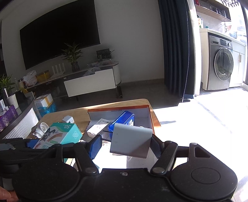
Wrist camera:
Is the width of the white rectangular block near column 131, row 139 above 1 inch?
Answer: Yes.
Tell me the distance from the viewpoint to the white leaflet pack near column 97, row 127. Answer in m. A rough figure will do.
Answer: 0.34 meters.
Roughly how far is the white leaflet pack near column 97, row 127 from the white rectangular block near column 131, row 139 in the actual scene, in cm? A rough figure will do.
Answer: approx 25 centimeters
